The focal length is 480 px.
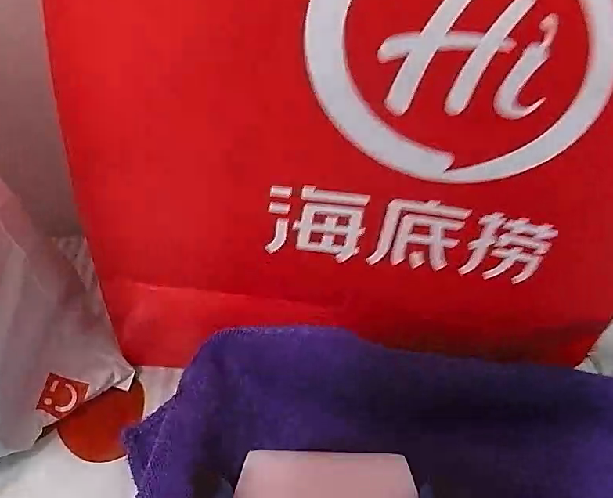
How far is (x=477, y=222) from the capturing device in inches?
5.89

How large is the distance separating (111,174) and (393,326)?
117 millimetres

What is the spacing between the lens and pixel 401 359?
183 mm

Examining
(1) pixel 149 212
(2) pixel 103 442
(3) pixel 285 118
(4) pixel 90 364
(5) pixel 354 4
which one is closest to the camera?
(5) pixel 354 4

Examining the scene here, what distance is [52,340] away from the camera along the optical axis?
183 millimetres

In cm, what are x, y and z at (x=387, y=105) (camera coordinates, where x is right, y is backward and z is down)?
(2.1, -12.5, -4.0)

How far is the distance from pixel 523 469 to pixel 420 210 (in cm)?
12.9

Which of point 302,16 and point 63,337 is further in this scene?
point 63,337

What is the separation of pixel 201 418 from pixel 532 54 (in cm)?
15.3

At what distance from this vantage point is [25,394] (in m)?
0.164

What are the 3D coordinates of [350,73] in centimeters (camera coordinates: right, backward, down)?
(1.1, -12.0, -4.7)

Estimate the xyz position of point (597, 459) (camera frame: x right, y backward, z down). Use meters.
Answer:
(0.145, -0.189, 0.096)

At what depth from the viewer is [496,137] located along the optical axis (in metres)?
0.129

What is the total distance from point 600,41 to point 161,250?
153mm

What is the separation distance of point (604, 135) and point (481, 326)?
0.304 feet

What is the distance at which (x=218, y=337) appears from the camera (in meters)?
0.178

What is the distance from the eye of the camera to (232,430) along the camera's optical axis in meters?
0.161

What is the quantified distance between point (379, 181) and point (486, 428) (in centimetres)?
12.3

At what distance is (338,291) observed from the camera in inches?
6.81

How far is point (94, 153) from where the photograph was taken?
0.137 m

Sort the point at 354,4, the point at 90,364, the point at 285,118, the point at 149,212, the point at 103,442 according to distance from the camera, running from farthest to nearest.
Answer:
the point at 90,364
the point at 103,442
the point at 149,212
the point at 285,118
the point at 354,4

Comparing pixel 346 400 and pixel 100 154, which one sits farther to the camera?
pixel 346 400

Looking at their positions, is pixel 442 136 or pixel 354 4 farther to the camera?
pixel 442 136
